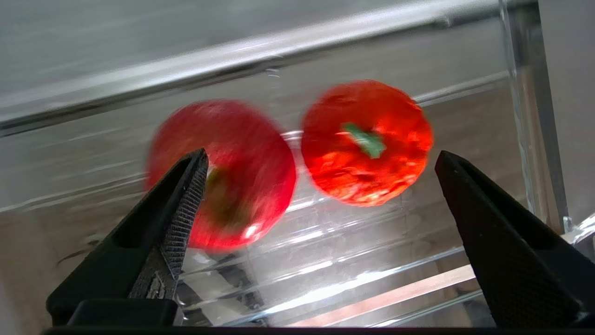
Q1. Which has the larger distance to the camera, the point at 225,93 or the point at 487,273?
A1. the point at 225,93

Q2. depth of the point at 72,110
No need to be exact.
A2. 23 cm

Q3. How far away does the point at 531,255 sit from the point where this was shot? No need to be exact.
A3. 7 cm

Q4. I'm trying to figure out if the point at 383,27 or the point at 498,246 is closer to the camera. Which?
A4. the point at 498,246

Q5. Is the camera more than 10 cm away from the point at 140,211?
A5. no

